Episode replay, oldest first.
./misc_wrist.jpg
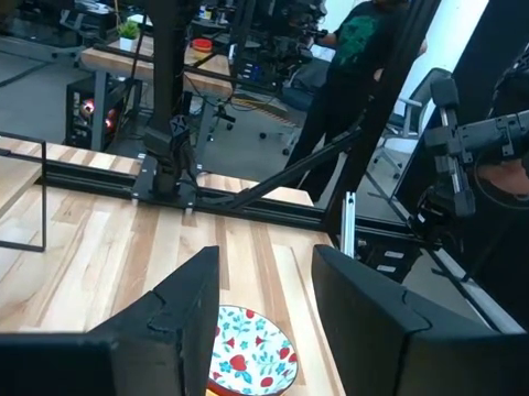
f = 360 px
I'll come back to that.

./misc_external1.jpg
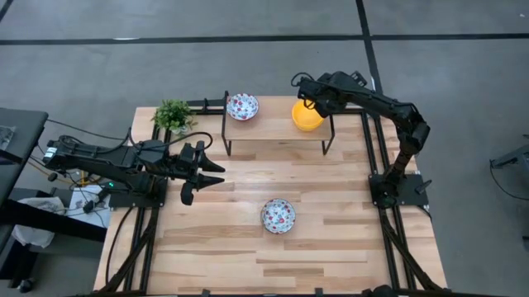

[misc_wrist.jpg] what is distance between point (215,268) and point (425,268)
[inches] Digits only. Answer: 105.6
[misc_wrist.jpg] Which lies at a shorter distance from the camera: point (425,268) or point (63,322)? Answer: point (63,322)
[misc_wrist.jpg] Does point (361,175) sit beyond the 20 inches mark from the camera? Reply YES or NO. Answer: YES
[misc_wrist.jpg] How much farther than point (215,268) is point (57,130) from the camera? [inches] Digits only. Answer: 102.9
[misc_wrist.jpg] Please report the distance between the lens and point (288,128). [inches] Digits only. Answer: 157.4
